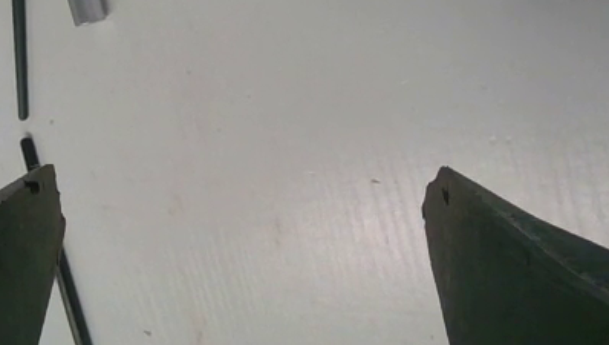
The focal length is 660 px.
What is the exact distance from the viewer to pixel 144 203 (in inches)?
11.52

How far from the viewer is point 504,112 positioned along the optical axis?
20.3cm

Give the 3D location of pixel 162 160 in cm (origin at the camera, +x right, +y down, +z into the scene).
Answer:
(-6.1, -0.5, 27.8)

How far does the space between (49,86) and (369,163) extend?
159 millimetres

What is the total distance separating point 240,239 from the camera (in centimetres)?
27.3

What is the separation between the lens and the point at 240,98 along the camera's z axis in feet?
0.812

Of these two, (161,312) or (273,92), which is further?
(161,312)

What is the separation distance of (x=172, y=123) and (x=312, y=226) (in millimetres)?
72

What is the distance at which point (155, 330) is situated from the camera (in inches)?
12.61

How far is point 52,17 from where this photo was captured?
279 mm

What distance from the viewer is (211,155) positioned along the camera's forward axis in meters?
0.264

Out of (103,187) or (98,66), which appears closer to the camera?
(98,66)

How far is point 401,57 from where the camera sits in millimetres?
212

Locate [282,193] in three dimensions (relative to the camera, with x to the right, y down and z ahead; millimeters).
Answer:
(-9, 8, 254)

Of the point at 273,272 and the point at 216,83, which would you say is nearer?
the point at 216,83

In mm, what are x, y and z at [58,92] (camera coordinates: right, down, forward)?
(-114, -37, 295)

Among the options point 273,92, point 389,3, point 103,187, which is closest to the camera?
point 389,3

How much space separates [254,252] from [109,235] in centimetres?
8.3

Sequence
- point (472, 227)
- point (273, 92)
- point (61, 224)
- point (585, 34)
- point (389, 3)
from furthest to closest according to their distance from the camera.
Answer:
point (273, 92)
point (389, 3)
point (585, 34)
point (61, 224)
point (472, 227)

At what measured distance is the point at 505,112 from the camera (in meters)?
0.203

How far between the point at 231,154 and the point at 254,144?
1.2cm

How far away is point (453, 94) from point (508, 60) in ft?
0.065

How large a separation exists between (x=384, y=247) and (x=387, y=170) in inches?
1.17
